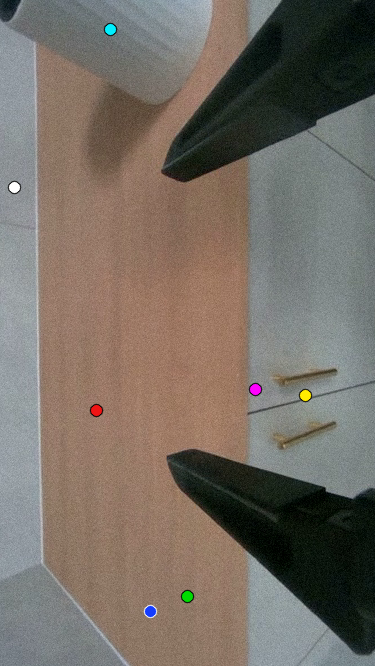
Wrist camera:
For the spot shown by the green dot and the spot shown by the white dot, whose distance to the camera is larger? the spot shown by the white dot
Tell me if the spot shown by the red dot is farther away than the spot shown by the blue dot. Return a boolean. true
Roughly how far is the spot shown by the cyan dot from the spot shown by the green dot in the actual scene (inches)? 27.4 inches
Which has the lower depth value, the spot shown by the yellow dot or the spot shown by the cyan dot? the spot shown by the cyan dot
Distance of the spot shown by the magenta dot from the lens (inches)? 16.7 inches
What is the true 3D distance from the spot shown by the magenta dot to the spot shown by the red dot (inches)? 13.4 inches
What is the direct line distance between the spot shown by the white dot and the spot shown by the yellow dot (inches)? 30.0 inches
